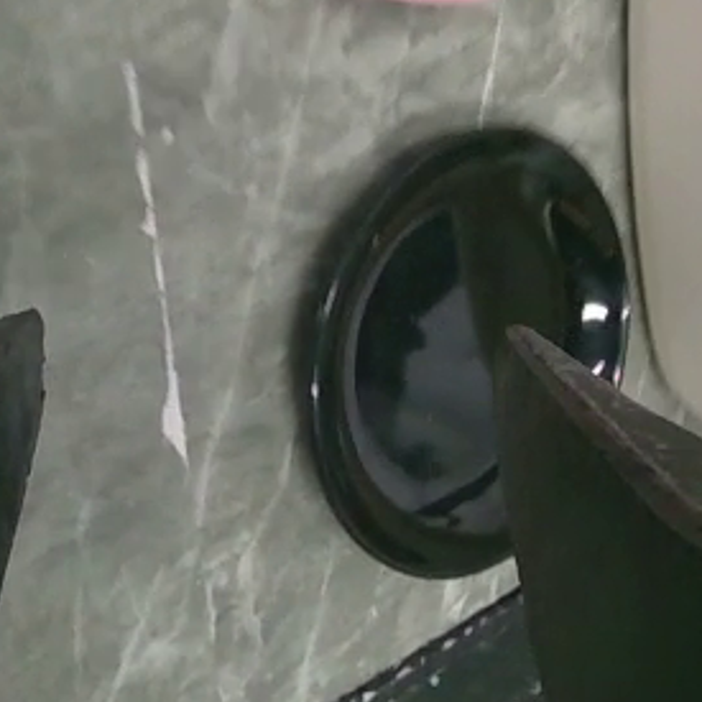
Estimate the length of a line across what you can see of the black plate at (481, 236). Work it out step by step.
Physical size ≈ 14.3 cm
Edges: (343, 519), (568, 154)
Apparent size = √((568 - 343)² + (519 - 154)²) = 429 px
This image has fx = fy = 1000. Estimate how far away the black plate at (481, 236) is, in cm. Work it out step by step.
Depth = focal length · physical size / apparent size = 1000 · 14.3 / 429 = 33.3 cm
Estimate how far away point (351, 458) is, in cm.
29.6
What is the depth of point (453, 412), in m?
0.34
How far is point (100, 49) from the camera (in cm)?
25.2
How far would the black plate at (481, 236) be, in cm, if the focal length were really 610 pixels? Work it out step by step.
Depth = focal length · physical size / apparent size = 610 · 14.3 / 429 = 20.3 cm
